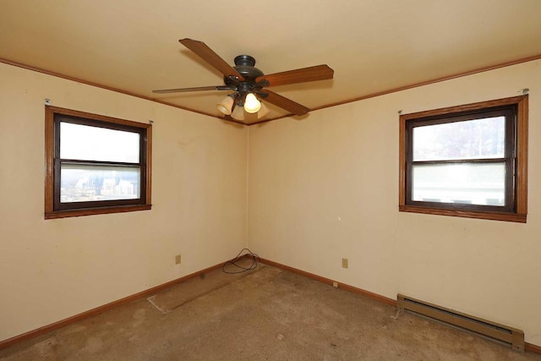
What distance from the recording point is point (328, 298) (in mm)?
2730

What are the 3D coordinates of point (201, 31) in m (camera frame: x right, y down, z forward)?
(-0.48, -1.03, 1.59)

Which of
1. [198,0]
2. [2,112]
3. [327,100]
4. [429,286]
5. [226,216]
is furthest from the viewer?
[226,216]

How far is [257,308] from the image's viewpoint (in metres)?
2.54

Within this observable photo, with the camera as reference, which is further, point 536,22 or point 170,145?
point 170,145

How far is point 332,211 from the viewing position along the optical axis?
3072mm

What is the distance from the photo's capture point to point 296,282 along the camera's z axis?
3.15 metres

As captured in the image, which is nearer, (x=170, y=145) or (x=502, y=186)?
(x=502, y=186)

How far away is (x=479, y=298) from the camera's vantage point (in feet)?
6.96

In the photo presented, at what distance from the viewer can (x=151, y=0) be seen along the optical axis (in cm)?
132

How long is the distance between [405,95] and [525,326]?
2.34m

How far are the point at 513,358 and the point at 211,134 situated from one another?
3.93 metres

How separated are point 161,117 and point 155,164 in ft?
2.00

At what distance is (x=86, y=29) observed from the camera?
1.57 meters

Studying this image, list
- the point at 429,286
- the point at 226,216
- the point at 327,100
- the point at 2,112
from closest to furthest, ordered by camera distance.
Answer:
the point at 2,112 < the point at 429,286 < the point at 327,100 < the point at 226,216

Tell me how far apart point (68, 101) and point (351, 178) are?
10.4 ft

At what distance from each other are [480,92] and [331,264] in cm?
243

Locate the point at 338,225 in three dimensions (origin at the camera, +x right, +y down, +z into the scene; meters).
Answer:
(0.89, 0.59, 3.01)

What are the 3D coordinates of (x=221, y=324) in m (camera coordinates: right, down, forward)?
(-0.49, 1.41, 2.26)

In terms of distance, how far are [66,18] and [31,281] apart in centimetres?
220

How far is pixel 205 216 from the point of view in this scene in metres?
3.47

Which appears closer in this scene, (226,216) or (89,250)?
(89,250)

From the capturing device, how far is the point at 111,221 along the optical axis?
99.7 inches
